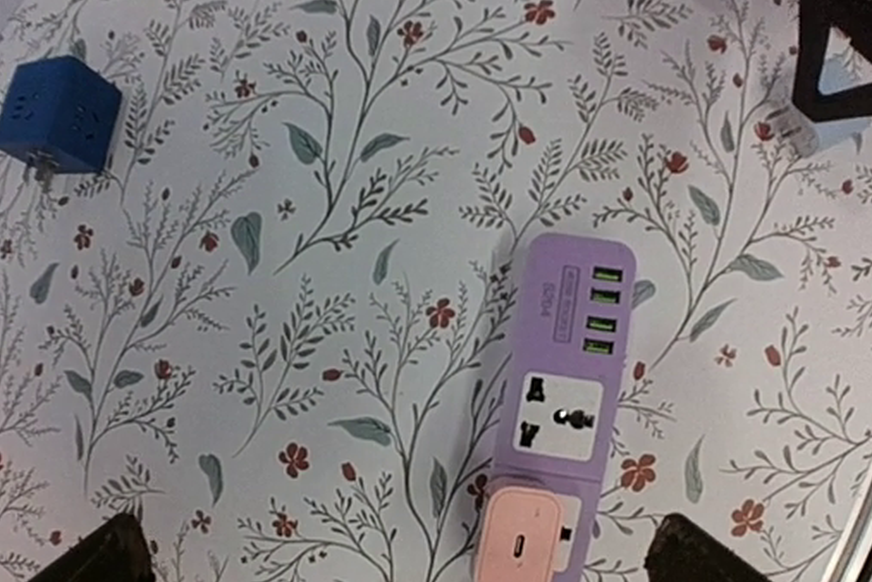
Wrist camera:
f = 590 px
Which sideways direction should the gripper take to line up with the blue cube at pixel [61, 111]?

left

In the image, should the purple power strip move up or down to reach the blue cube at pixel [61, 111]?

up

which direction does the blue cube at pixel [61, 111] need to be dragged to reach the purple power strip, right or left?

right

Will moving the gripper forward by 100 millimetres overshoot the purple power strip at the fingertips? Return a boolean.

false

